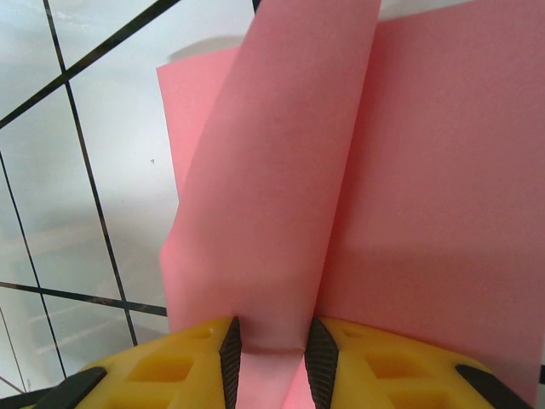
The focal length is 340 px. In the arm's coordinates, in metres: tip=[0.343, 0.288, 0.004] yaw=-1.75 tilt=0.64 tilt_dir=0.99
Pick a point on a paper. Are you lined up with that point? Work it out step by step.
Paper: pixel (426, 170)
Going straight down, the gripper lands at: (279, 332)
Offset right in the picture ≈ 0.035 m
Offset up in the picture ≈ 0.047 m
Picture right, in the arm's axes = (cos(yaw), sin(yaw)) = (cos(-1.75), sin(-1.75)) = (-0.178, -0.984)
Picture up, in the arm's axes = (-sin(yaw), cos(yaw)) = (0.984, -0.178)
Move = offset right × picture right + offset up × picture up = 0.035 × (-0.178, -0.984) + 0.047 × (0.984, -0.178) = (0.040, -0.043) m
Target = tip + move = (0.343, 0.288) + (0.040, -0.043) = (0.383, 0.245) m
Length of the move = √(0.040² + (-0.043)²) = 0.059 m
Lined up (within 0.02 m)? 0.059 ≥ 0.02, so no
